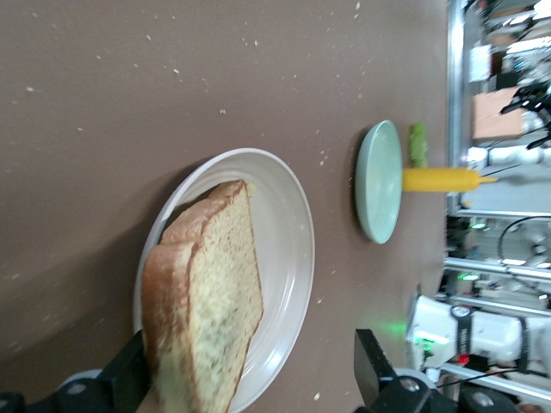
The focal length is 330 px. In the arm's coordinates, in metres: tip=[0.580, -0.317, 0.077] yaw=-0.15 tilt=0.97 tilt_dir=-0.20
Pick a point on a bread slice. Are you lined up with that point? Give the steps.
Bread slice: at (207, 293)
Going straight down, the gripper lands at: (221, 324)
Offset right in the picture ≈ -0.012 m
Offset up in the picture ≈ 0.021 m
Picture right, in the arm's axes = (cos(yaw), sin(yaw)) = (cos(-0.15), sin(-0.15)) = (0.989, -0.149)
Picture up, in the arm's axes = (-sin(yaw), cos(yaw)) = (0.149, 0.989)
Move = offset right · picture right + offset up · picture up = -0.012 · (0.989, -0.149) + 0.021 · (0.149, 0.989) = (-0.009, 0.023) m
Goal = tip + move = (0.580, -0.317) + (-0.009, 0.023) = (0.571, -0.294) m
Length of the move = √((-0.009)² + 0.023²) = 0.025 m
Lined up (within 0.02 m)? 0.025 ≥ 0.02, so no
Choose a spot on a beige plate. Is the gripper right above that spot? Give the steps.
Beige plate: at (287, 216)
Going straight down, the gripper lands at: (221, 324)
Offset right in the picture ≈ 0.140 m
Offset up in the picture ≈ 0.036 m
Picture right, in the arm's axes = (cos(yaw), sin(yaw)) = (cos(-0.15), sin(-0.15)) = (0.989, -0.149)
Picture up, in the arm's axes = (-sin(yaw), cos(yaw)) = (0.149, 0.989)
Move = offset right · picture right + offset up · picture up = 0.140 · (0.989, -0.149) + 0.036 · (0.149, 0.989) = (0.144, 0.015) m
Goal = tip + move = (0.580, -0.317) + (0.144, 0.015) = (0.724, -0.302) m
Length of the move = √(0.144² + 0.015²) = 0.145 m
Lined up (within 0.02 m)? 0.145 ≥ 0.02, so no
